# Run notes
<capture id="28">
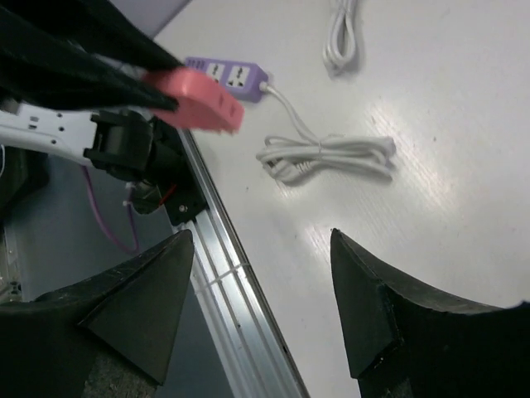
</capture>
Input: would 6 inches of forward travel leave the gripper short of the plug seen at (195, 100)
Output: No.
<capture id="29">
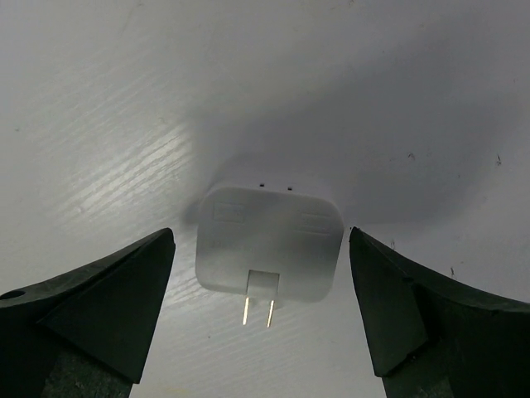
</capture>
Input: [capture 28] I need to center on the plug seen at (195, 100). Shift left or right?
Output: Going by the photo, left.
